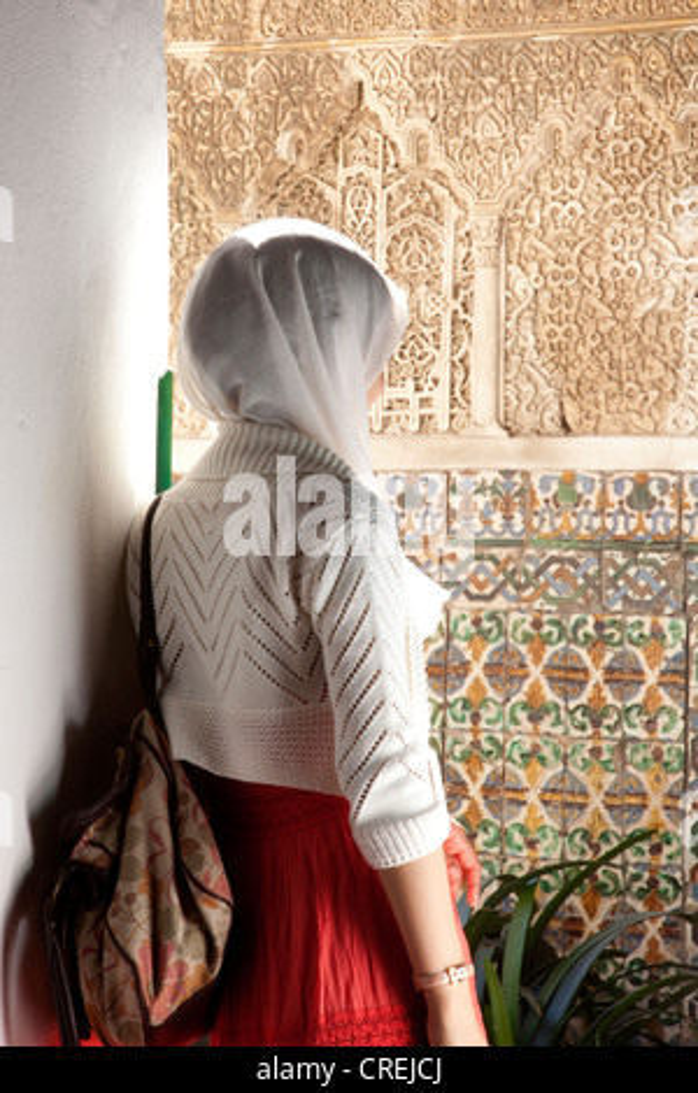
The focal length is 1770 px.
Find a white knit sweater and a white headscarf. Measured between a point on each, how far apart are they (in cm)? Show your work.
White knit sweater: at (296, 643), depth ≈ 224.2 cm
White headscarf: at (294, 345), depth ≈ 234.9 cm
Offset in the image plane ≈ 38.9 cm
Depth offset = 234.9 − 224.2 = 10.7 cm
Total distance = √(offset in the image plane² + depth offset²) = √(38.9² + 10.7²) = 40.3 cm
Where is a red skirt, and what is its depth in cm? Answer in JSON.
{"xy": [305, 929], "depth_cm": 228.1}
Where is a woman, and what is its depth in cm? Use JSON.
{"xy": [305, 661], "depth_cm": 225.7}
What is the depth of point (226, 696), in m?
2.292
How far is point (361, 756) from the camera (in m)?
2.163
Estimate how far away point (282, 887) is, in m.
2.318
